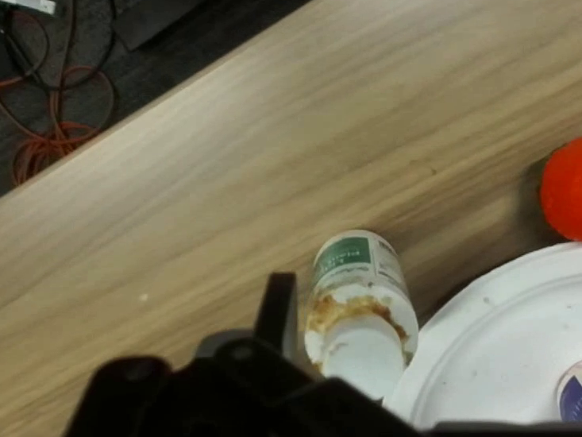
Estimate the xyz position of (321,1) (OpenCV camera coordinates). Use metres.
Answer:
(0.014, -0.096, 0.256)

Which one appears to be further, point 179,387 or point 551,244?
point 551,244

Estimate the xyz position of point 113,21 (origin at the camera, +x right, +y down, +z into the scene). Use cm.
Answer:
(-37.6, -42.1, 128.0)

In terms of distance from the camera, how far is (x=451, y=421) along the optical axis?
0.969ft

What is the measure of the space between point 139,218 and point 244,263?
0.054 metres

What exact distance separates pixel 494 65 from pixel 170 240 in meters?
0.172

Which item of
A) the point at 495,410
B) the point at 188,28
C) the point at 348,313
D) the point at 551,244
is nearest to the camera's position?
the point at 348,313

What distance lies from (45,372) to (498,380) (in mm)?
230

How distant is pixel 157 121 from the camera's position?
276mm

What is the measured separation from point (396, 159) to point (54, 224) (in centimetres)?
16.6

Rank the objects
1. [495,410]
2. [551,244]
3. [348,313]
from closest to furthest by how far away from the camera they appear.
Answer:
[348,313]
[551,244]
[495,410]

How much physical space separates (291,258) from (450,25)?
13.1 cm

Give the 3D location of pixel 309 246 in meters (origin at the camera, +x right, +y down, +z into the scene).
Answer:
(0.009, 0.014, 0.282)

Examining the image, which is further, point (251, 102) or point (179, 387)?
point (251, 102)

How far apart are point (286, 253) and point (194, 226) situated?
0.151ft

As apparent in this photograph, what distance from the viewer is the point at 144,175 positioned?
0.925ft

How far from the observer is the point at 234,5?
4.040 ft

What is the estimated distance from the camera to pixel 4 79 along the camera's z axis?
134.2 cm

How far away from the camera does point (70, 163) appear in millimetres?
285

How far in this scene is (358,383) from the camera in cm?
19.1

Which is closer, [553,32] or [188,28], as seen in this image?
[553,32]

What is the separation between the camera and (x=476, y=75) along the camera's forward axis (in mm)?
257

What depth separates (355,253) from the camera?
241 millimetres
